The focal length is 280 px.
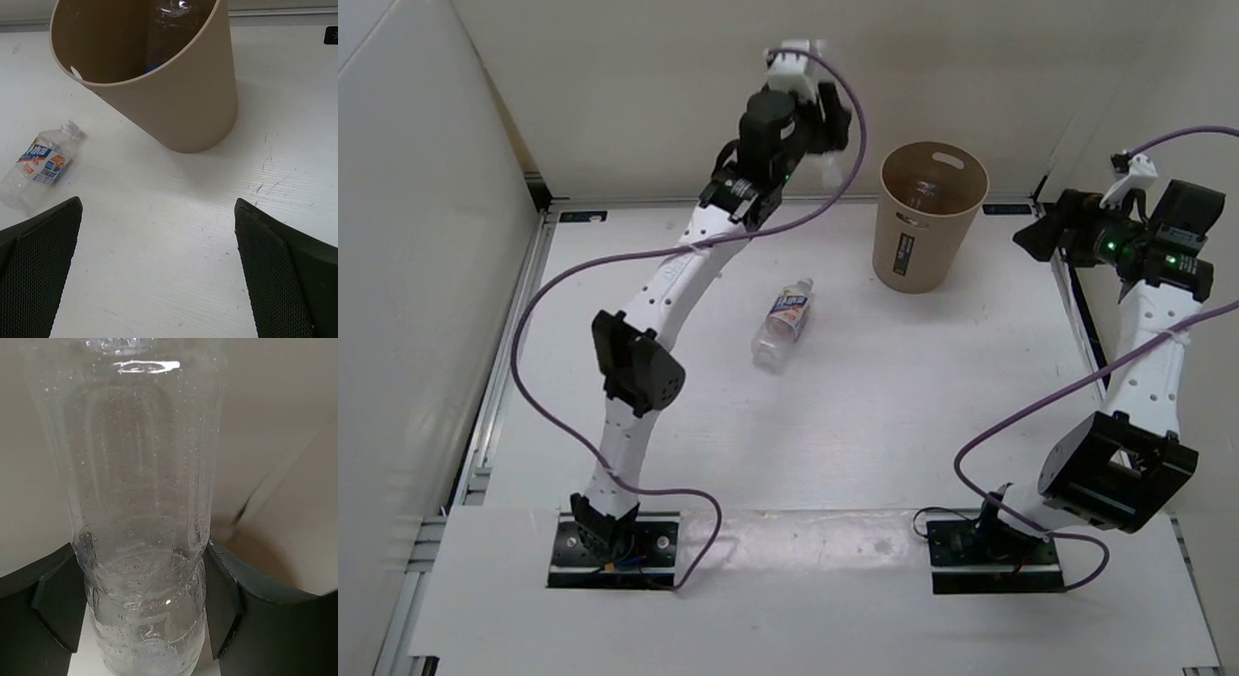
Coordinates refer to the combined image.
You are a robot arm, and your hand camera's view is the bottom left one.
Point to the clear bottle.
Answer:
(141, 514)

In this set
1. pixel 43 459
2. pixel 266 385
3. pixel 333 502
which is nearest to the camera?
pixel 43 459

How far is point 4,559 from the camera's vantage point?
49.7 centimetres

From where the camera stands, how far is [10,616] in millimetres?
65

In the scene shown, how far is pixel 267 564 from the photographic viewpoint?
29.13 inches

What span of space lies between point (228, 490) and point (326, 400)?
0.28 metres

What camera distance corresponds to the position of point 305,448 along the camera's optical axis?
0.67 m

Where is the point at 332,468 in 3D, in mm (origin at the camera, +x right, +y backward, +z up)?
(362, -623, 85)

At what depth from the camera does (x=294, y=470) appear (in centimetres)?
70.3

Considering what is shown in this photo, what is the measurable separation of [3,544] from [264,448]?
56.0cm

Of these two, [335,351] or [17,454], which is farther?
[335,351]

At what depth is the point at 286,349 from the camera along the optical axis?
0.42m

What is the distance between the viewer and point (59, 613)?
9.7cm

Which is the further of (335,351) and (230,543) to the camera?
(230,543)

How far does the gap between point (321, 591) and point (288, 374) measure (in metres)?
0.52

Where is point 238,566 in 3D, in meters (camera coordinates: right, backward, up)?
(0.025, -0.099, -0.021)

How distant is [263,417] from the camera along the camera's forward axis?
20.91 inches

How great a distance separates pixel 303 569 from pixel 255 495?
23.0 cm
